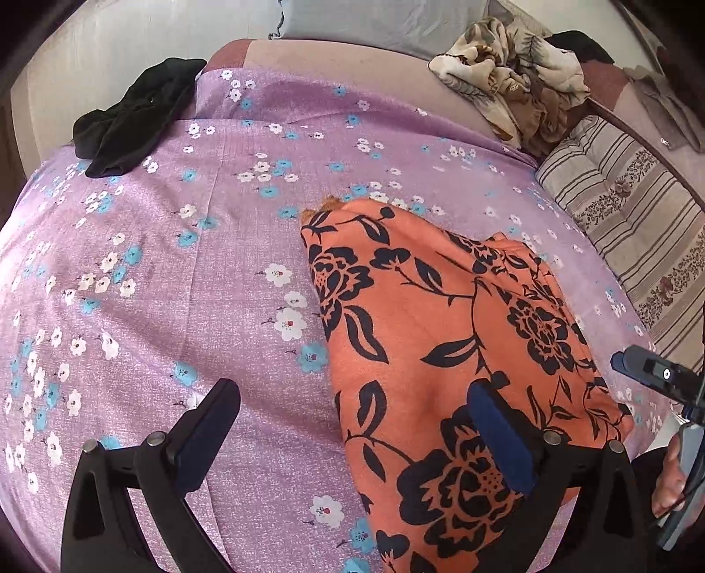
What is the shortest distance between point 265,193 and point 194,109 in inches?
12.94

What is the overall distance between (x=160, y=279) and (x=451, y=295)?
0.231 metres

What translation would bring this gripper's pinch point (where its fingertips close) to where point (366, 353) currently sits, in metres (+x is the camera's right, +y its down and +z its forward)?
(0.008, -0.010, 0.001)

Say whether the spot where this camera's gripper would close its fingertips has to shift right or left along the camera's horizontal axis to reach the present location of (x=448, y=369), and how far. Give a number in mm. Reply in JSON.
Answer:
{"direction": "right", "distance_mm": 49}

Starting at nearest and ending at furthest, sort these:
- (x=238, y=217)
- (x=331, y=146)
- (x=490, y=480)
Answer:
(x=490, y=480)
(x=238, y=217)
(x=331, y=146)

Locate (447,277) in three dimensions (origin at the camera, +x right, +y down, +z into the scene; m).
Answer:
(0.061, -0.017, 0.165)

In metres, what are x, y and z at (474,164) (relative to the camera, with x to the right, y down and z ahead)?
(0.261, -0.294, 0.477)

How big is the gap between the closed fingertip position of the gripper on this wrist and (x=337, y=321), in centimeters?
3.2

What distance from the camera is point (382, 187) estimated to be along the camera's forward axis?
336mm

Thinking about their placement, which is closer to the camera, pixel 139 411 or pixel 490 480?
pixel 490 480

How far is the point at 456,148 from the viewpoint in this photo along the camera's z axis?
19.08 inches

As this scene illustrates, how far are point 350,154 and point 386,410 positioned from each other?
1.280 ft

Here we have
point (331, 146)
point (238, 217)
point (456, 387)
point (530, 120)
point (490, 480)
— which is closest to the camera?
point (490, 480)

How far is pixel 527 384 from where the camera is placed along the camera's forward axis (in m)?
0.128

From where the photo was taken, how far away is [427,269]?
6.57 inches

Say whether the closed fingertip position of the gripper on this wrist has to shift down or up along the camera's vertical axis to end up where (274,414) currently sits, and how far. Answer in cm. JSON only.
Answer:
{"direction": "down", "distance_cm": 3.3}

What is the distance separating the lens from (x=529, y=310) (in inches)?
6.76

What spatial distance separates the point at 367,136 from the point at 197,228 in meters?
0.355

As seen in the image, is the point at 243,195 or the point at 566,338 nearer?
the point at 566,338

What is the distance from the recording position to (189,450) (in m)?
0.062

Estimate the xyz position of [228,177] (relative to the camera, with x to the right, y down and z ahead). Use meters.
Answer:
(-0.159, -0.163, 0.298)

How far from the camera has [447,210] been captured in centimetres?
33.5

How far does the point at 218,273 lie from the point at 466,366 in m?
0.199

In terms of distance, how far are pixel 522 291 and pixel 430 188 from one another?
0.231 metres

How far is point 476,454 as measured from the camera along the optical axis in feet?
0.332

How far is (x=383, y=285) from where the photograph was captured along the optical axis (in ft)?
0.513

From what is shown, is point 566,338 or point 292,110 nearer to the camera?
point 566,338
